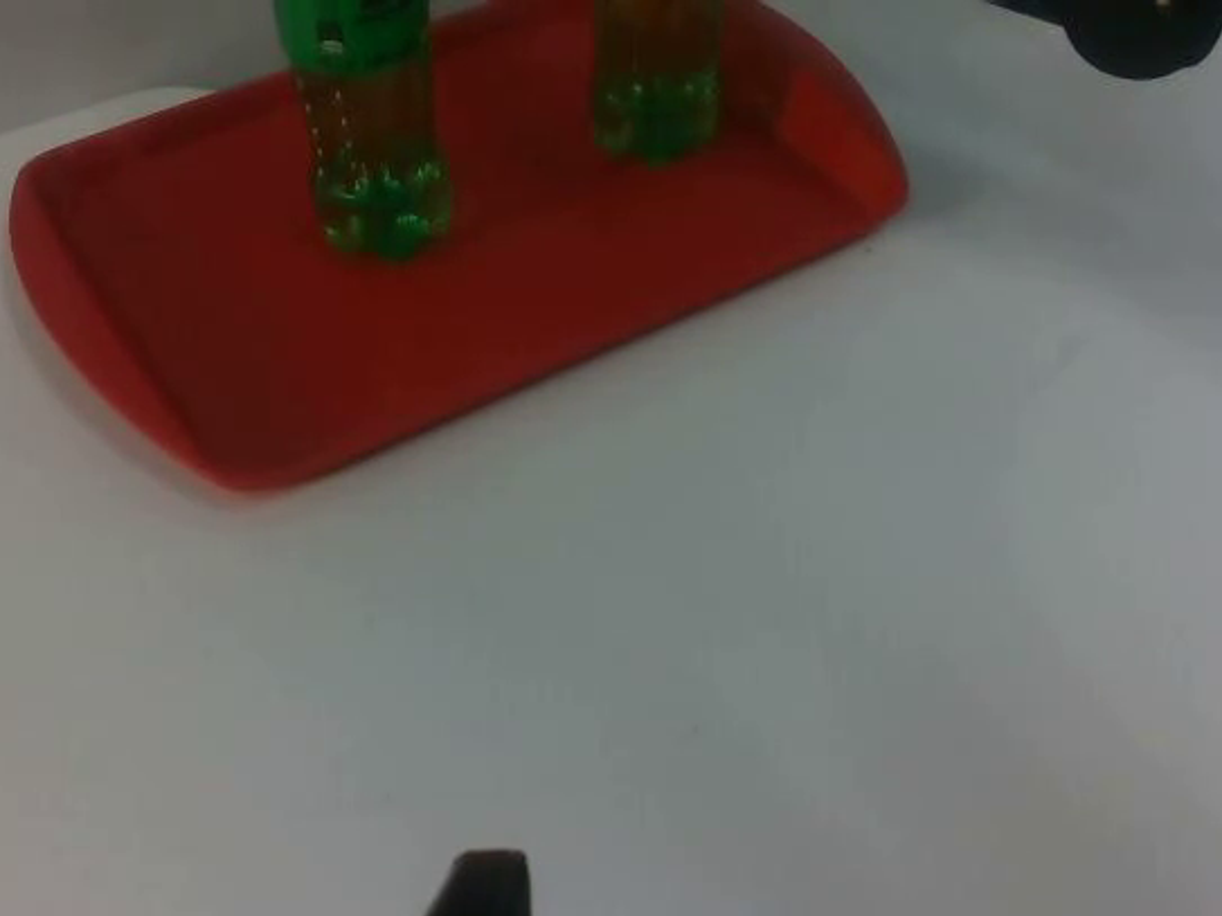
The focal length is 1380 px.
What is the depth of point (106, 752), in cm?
45.5
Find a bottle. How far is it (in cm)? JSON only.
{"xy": [361, 57], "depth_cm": 53.5}
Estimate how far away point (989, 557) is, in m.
0.51
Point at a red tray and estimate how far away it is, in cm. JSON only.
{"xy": [275, 358], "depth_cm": 57.2}
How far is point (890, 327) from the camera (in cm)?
58.7
